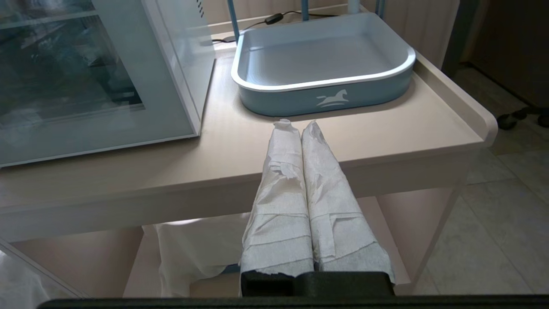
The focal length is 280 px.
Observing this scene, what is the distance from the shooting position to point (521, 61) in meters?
1.787

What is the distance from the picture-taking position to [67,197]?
0.418 meters

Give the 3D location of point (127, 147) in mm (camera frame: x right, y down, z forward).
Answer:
(-261, -14, 490)

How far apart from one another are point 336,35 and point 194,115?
470 millimetres

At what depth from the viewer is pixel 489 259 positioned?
114.3 centimetres

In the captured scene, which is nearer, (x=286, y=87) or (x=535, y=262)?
(x=286, y=87)

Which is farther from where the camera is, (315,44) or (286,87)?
(315,44)

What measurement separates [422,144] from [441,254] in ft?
3.314

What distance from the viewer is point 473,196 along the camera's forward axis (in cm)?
135.1

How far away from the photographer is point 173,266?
0.742 m

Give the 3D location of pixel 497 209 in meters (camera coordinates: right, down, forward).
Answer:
(1.042, 0.253, 1.291)

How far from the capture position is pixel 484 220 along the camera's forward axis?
126.1 cm

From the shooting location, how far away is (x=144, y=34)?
1.185ft

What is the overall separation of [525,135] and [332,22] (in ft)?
5.178

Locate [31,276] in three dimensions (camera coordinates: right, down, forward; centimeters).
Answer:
(-64.2, 31.8, 72.9)

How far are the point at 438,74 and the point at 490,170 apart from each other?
1.298 meters

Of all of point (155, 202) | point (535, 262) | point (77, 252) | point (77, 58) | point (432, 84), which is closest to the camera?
point (77, 58)

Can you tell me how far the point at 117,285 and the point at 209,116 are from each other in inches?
24.02

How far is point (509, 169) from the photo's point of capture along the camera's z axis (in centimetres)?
143.5

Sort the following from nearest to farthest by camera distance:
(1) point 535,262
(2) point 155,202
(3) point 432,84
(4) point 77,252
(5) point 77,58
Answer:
(5) point 77,58 → (2) point 155,202 → (3) point 432,84 → (4) point 77,252 → (1) point 535,262

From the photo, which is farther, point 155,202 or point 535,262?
point 535,262

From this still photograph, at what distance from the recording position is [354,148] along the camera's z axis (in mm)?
421

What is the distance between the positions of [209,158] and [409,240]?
1.850ft
